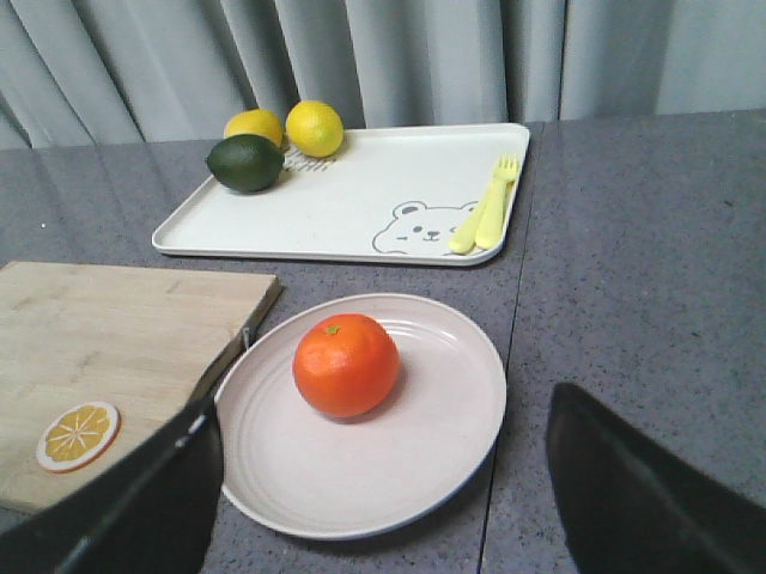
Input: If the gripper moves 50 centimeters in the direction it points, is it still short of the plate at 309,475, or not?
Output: No
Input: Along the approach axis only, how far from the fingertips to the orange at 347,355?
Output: 23.3 centimeters
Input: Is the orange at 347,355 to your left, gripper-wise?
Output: Yes
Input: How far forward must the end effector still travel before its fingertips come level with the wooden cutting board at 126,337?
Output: 34.7 centimeters
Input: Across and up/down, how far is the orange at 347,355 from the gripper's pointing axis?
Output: Left: 2.5 centimeters, down: 10.9 centimeters
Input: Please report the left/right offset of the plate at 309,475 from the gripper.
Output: Left: 4.8 centimeters
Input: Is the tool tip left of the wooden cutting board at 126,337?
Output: No
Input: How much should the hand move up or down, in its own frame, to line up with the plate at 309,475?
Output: Down: 17.7 centimeters
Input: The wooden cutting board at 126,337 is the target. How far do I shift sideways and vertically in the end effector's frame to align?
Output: Left: 21.8 centimeters, down: 15.4 centimeters
